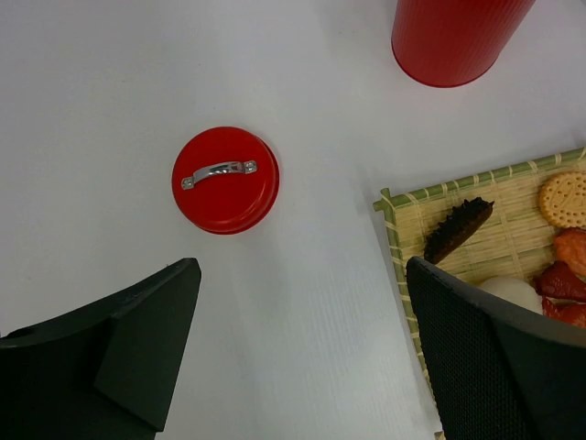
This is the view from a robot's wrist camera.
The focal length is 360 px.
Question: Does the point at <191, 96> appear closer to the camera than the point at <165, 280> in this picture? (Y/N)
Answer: N

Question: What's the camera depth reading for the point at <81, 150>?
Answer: 404 mm

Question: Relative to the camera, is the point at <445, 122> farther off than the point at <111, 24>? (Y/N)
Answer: N

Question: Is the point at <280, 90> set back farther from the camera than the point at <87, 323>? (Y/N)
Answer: Y

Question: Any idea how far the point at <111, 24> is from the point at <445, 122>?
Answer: 399 mm

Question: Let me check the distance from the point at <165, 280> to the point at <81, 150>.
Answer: 367 mm

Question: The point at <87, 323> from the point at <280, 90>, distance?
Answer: 337 mm

